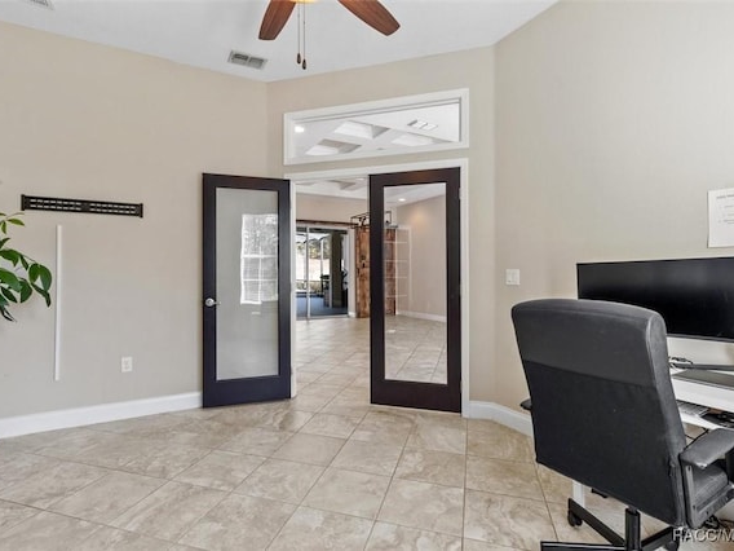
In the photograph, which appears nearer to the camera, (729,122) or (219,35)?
(729,122)

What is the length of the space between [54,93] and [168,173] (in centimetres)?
101

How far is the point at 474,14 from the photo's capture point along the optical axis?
2952 mm

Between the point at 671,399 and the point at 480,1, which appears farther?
the point at 480,1

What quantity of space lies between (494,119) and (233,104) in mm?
2485

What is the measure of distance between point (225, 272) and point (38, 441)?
1.91 metres

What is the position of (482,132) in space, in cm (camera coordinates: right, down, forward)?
(100, -124, 336)

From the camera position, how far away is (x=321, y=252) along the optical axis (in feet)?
34.6

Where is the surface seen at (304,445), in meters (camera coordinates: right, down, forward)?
(-0.47, 1.26, 2.84)

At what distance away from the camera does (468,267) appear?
3409mm

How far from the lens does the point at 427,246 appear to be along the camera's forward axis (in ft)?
13.6

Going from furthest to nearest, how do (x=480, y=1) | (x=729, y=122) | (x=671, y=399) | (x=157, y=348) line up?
(x=157, y=348)
(x=480, y=1)
(x=729, y=122)
(x=671, y=399)

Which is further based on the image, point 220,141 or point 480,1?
point 220,141

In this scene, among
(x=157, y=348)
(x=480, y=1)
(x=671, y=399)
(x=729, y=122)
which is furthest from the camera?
(x=157, y=348)

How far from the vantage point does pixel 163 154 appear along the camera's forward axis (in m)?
3.48

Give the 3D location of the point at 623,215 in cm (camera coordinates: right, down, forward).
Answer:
(159, -37, 244)

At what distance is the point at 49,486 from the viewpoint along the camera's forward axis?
2.24 m

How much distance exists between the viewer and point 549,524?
196 centimetres

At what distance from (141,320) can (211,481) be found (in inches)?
69.1

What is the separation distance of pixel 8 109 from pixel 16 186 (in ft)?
1.99

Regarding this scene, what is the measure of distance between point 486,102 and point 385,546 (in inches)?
130

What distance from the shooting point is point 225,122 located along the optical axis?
374 cm

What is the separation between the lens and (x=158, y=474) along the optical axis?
2392mm
